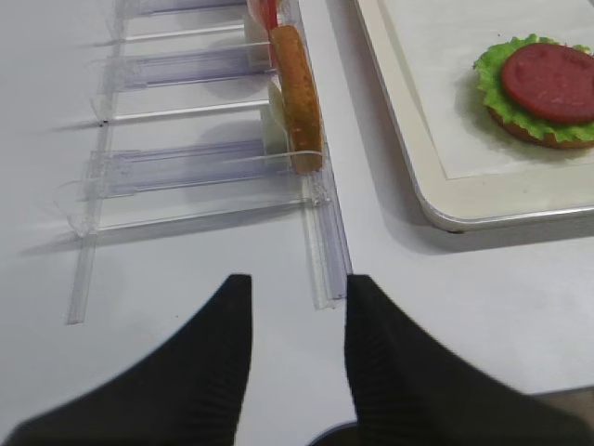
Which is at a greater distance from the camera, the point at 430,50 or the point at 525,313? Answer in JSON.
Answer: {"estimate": "point at 430,50"}
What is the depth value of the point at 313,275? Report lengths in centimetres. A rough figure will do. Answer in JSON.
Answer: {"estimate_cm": 30}
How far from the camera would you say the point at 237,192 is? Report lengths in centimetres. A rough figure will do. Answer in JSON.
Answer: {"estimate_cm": 34}
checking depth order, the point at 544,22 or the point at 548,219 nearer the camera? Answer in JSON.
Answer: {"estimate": "point at 548,219"}
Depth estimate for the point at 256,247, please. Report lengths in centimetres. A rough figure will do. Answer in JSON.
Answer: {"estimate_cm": 31}
